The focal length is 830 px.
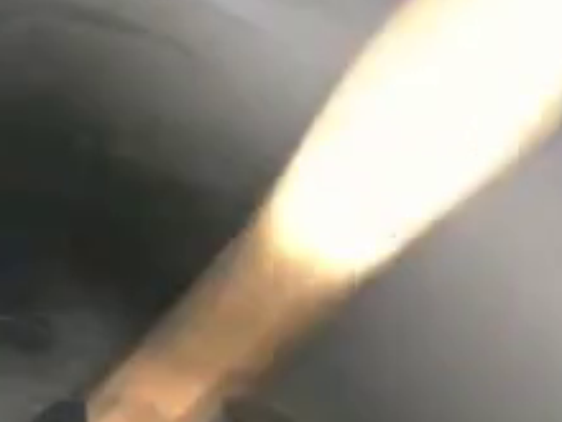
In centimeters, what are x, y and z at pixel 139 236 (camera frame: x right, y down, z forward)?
(-2.1, 0.4, 12.1)

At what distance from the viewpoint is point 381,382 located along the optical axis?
139 mm

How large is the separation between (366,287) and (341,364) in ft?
0.042

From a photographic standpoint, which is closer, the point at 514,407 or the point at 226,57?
the point at 226,57

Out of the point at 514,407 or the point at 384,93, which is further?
the point at 514,407

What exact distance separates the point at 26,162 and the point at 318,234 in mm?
45

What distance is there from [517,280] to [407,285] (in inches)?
0.71

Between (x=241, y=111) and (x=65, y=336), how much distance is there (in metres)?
0.042

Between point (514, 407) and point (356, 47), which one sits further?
point (514, 407)

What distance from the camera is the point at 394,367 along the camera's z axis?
13.9 centimetres

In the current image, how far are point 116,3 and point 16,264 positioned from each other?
0.127 feet

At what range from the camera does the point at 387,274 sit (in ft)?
0.443

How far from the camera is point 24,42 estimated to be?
0.110 m

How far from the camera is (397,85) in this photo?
0.128 metres

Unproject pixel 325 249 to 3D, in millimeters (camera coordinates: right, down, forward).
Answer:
(6, 6, 131)

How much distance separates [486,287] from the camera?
0.141m

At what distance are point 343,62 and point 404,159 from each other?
0.018 metres

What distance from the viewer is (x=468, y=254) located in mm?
138

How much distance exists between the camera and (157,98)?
4.62 inches

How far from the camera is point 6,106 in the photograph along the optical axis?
111mm

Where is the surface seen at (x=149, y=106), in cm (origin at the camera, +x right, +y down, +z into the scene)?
(-1.9, -1.5, 11.7)
